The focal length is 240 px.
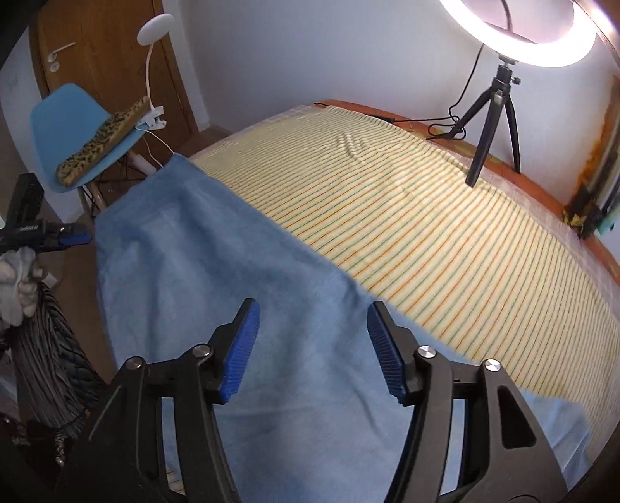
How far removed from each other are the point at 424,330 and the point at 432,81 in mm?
456

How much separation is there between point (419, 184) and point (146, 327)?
14.54 inches

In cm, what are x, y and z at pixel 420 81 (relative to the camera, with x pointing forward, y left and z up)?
(36.9, -22.2, 33.5)

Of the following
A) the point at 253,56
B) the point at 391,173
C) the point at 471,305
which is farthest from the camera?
the point at 253,56

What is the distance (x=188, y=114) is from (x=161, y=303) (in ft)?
5.143

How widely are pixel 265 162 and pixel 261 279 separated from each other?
0.706ft

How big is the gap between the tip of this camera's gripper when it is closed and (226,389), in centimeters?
7.2

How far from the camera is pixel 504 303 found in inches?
7.09

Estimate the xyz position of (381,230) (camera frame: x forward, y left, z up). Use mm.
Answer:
(252, -75, 17)

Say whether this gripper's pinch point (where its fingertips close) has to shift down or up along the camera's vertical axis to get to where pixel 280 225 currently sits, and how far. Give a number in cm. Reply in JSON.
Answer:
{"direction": "up", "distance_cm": 5.9}

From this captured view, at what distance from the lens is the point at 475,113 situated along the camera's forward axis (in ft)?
0.935

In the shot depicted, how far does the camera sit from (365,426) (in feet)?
0.413

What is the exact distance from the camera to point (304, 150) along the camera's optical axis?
0.372 metres

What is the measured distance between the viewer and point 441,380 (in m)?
0.059

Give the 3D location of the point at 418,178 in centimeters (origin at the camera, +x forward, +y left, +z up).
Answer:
(30.9, -15.1, 9.5)

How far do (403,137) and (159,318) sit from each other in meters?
0.464

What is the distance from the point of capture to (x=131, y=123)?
0.478 m

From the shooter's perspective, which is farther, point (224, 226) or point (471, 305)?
point (224, 226)

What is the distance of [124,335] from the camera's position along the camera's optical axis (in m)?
0.178

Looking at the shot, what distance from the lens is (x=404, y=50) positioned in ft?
1.108

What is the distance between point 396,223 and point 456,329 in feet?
0.437

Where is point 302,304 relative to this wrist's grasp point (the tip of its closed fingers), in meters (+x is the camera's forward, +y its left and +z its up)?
(0.068, 0.009, -0.012)

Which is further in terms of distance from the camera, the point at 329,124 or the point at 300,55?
the point at 300,55

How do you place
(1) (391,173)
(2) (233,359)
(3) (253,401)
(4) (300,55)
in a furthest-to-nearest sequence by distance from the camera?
1. (4) (300,55)
2. (1) (391,173)
3. (3) (253,401)
4. (2) (233,359)

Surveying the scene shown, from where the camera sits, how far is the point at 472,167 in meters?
0.286

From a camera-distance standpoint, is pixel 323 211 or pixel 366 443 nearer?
pixel 366 443

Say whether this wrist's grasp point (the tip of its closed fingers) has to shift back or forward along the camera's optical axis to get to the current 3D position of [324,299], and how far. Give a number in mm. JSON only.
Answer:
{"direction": "forward", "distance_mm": 69}
